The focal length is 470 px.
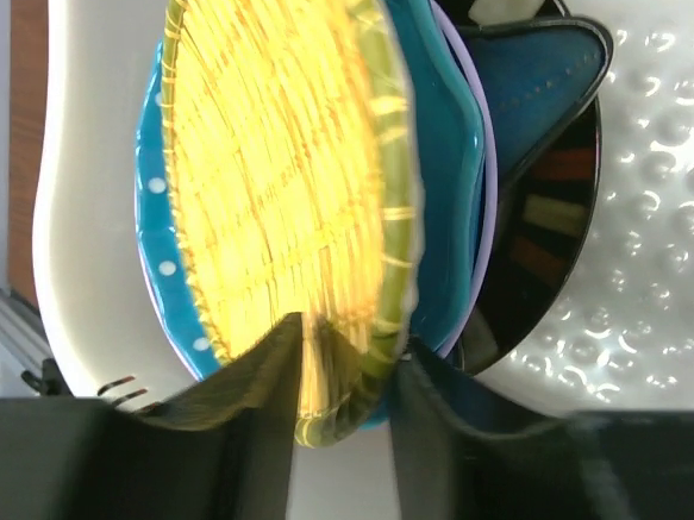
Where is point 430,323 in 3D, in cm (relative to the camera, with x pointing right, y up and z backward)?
(2.4, -1.8, -13.6)

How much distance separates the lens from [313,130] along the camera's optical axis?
13.1cm

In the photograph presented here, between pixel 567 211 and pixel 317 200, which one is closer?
pixel 317 200

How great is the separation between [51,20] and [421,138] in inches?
8.02

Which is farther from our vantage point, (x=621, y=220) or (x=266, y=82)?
(x=621, y=220)

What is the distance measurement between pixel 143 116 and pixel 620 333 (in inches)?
10.11

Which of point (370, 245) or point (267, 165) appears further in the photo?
point (267, 165)

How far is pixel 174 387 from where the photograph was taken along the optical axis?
22.7cm

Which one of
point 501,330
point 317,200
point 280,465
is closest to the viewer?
point 280,465

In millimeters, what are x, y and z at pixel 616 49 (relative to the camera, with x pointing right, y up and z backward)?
(120, 94, -208)

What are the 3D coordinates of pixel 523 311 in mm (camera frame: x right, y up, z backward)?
(70, -20, -186)

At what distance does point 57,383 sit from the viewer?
22.35 inches

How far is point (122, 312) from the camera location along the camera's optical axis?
0.256 metres

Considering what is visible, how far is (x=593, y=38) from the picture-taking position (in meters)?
0.140

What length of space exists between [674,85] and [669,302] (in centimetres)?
9.3

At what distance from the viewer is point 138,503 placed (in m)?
0.038

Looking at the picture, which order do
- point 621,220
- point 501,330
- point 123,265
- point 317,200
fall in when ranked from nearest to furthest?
point 317,200 < point 501,330 < point 621,220 < point 123,265

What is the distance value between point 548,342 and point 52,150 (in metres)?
0.270

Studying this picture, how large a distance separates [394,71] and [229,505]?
0.087 m

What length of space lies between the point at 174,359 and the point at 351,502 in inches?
4.71

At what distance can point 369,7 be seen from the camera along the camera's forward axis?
0.330 ft

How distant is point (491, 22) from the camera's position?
0.621ft

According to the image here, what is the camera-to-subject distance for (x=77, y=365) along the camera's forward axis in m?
0.229
